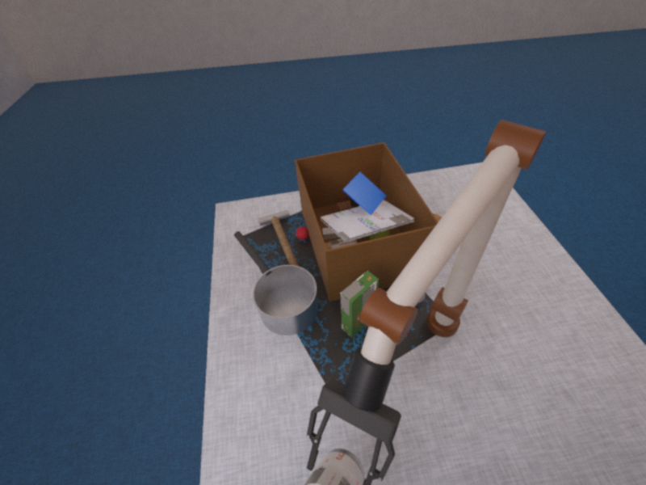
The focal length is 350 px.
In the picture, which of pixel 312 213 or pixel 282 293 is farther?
pixel 282 293

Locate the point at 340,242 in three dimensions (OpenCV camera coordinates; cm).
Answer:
(5.3, 0.1, 107.2)

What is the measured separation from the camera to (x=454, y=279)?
2.580 feet

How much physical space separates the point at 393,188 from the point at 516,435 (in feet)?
2.40

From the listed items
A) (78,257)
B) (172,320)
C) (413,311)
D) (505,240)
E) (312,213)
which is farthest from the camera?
(78,257)

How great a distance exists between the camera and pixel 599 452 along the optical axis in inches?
28.84

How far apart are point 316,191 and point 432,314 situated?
0.56m

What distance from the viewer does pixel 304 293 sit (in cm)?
103.4

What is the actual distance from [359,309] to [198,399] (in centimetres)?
101.4

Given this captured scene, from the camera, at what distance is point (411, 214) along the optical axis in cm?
104.8

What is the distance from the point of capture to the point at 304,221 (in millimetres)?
1240

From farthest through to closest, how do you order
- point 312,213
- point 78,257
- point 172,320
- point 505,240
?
point 78,257
point 172,320
point 505,240
point 312,213

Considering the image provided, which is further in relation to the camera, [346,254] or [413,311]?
[346,254]

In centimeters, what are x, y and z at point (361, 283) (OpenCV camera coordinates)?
(9.1, 9.7, 84.0)

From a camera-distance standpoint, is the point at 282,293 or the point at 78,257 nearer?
the point at 282,293

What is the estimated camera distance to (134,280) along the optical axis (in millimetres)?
1949

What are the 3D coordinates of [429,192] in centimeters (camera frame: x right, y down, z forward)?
(39.3, -18.4, 130.5)

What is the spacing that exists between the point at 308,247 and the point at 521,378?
68.2 cm

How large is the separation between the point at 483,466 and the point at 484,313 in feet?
1.23

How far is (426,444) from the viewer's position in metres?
0.76

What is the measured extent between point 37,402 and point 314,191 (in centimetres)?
152.0

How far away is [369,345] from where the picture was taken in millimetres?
540

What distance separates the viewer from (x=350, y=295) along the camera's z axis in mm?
819
